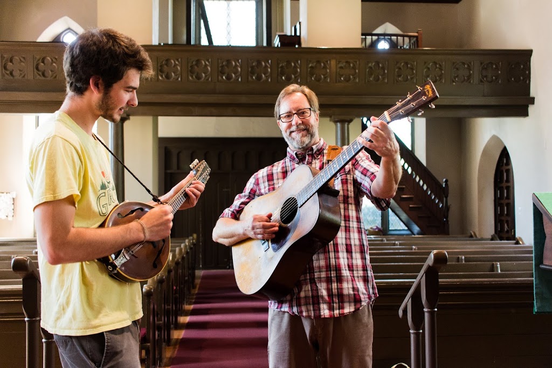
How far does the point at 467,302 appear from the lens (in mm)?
4242

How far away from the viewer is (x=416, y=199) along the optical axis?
12.1 meters

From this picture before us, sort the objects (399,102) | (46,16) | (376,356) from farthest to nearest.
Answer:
1. (46,16)
2. (376,356)
3. (399,102)

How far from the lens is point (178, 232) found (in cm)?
1259

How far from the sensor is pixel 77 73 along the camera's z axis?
1.54 meters

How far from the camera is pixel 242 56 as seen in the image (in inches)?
368

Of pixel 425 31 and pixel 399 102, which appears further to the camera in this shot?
pixel 425 31

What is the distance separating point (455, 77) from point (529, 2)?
1784mm

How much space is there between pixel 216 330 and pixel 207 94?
14.9 ft

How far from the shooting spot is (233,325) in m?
6.32

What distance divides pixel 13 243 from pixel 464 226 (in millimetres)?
9578

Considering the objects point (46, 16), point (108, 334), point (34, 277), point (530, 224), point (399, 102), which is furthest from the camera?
point (46, 16)

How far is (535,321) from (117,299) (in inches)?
146

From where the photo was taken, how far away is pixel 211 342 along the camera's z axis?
561 centimetres

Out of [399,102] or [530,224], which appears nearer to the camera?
[399,102]

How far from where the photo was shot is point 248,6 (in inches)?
550

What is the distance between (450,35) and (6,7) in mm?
10665

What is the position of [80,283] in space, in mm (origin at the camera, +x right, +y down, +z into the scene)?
(-545, 275, 1493)

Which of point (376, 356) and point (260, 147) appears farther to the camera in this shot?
point (260, 147)

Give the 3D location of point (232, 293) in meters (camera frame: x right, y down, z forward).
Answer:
(-0.68, 1.72, 8.44)

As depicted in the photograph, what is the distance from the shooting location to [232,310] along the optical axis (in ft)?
23.3

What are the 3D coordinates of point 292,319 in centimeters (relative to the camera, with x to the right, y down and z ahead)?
(6, 53, 211)

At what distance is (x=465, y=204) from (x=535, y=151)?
369 centimetres
